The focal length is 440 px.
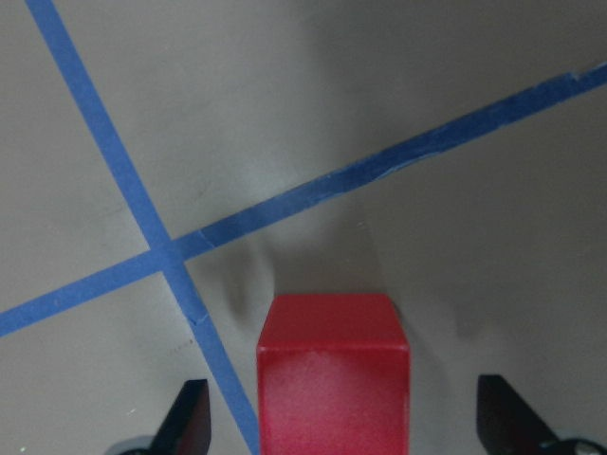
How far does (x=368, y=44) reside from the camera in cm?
16.8

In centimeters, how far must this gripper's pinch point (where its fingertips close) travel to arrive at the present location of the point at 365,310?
2.9

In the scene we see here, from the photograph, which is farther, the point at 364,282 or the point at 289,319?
the point at 364,282

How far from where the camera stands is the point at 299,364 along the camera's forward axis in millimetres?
142

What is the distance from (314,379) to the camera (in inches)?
5.60

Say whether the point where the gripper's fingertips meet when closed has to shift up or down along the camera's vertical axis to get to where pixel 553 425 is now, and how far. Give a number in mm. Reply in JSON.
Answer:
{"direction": "down", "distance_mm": 29}

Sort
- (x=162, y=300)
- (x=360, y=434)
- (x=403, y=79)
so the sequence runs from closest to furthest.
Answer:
(x=360, y=434) < (x=403, y=79) < (x=162, y=300)

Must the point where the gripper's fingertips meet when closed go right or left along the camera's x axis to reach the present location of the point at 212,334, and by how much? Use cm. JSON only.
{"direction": "left", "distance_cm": 5.3}

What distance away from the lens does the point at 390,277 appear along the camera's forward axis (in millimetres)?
184

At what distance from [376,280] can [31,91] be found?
0.522ft

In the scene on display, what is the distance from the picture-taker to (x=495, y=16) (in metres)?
0.16

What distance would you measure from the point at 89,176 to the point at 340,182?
0.10 m

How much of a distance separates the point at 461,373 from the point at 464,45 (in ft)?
0.44

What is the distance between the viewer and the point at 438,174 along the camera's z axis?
0.17 m

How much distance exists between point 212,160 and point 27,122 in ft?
0.25

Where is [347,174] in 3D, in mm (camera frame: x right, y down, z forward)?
(17, -22, 177)

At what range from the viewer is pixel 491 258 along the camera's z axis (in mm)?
181

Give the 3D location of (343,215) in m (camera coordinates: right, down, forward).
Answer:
(0.015, -0.006, 0.180)

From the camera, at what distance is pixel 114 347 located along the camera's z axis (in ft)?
0.64

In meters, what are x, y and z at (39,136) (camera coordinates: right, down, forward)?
(-0.109, -0.038, 0.179)

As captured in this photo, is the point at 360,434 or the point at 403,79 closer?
the point at 360,434

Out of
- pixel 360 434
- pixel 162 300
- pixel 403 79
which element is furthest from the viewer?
pixel 162 300

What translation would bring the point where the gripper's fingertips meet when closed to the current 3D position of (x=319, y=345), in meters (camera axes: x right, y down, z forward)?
(-0.008, -0.020, -0.017)

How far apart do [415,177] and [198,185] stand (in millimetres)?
88

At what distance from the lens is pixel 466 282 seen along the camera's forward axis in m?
0.18

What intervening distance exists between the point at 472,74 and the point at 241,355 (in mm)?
149
